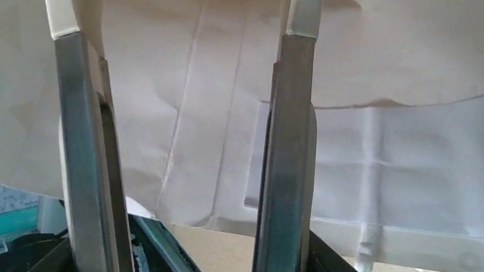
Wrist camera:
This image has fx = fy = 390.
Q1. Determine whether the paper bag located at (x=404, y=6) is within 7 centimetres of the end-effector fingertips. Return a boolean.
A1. false

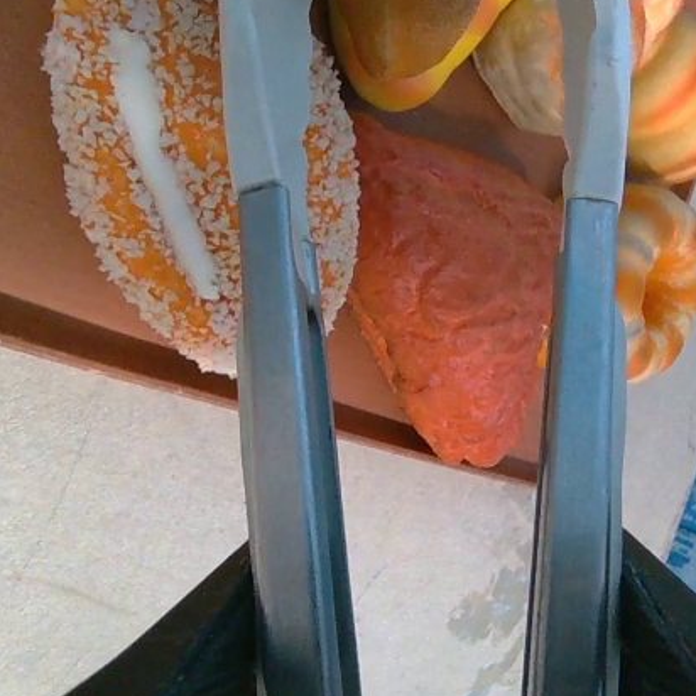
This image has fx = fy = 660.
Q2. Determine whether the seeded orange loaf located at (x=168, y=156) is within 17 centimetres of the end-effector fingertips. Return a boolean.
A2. true

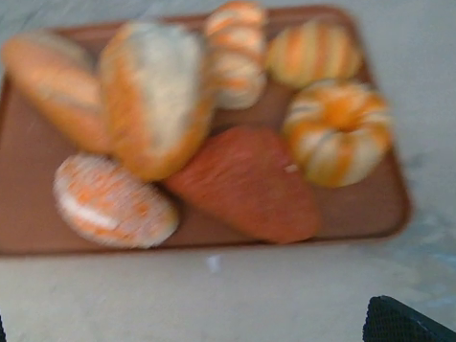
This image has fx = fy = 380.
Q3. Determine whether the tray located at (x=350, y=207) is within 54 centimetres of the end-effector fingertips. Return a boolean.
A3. true

